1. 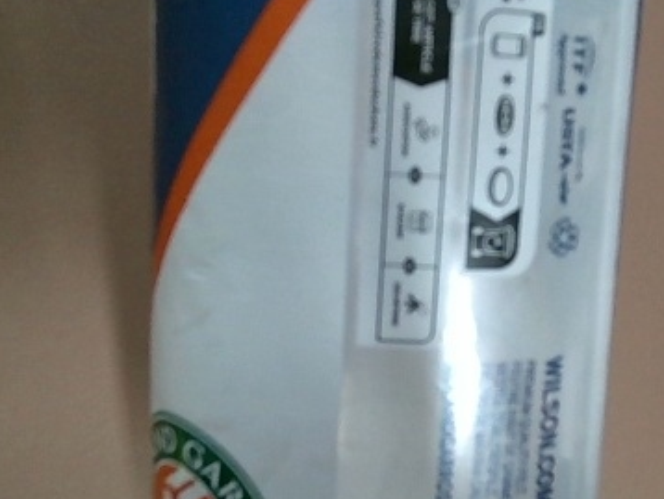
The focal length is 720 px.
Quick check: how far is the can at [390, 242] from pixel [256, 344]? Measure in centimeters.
2.1cm.
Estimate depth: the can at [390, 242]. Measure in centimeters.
8.5cm.
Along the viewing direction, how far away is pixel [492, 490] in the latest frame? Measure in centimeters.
9.0cm.
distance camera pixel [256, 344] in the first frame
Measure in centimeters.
9.1cm.
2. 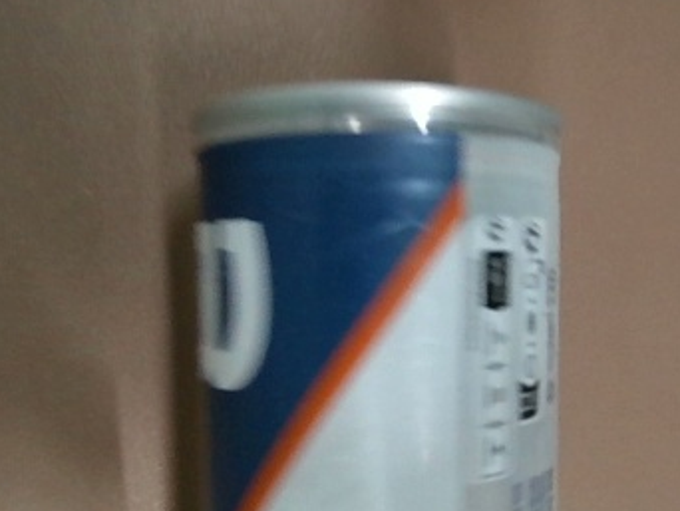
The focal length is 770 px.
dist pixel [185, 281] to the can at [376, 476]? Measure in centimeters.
8.5cm.
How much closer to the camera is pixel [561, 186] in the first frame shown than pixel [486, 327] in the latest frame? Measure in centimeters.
4.8cm.
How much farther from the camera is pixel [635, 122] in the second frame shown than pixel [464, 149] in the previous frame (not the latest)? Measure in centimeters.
14.5cm.
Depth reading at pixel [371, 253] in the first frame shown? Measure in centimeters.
8.5cm.
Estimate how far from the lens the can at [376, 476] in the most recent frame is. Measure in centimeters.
13.0cm.
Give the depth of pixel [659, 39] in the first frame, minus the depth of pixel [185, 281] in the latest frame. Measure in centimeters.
7.0cm.
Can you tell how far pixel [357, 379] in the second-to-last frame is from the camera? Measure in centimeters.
8.8cm.
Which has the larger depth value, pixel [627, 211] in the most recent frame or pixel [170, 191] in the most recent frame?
Pixel [627, 211] in the most recent frame.
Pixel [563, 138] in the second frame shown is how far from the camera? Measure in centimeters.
22.2cm.
